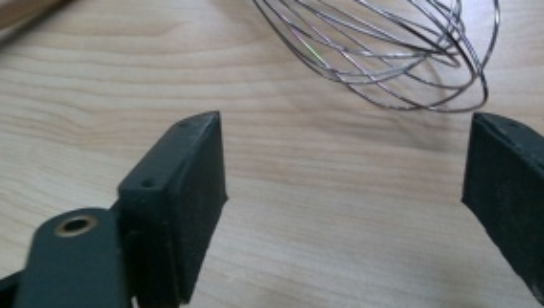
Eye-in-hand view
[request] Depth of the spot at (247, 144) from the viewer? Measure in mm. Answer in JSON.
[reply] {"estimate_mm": 160}
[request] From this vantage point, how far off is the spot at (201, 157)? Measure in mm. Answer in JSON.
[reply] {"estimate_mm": 90}
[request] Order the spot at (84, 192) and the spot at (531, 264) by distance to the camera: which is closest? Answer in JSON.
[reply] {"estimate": "spot at (531, 264)"}
